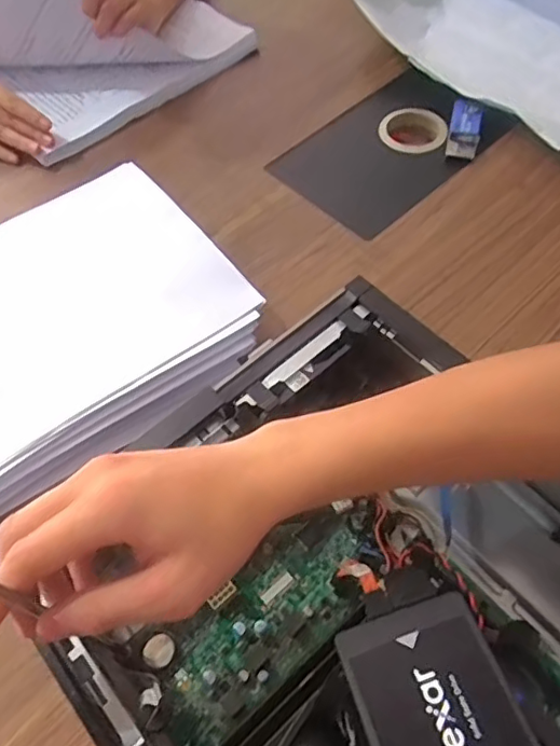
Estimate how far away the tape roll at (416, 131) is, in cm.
64.8
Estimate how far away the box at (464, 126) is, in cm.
62.1
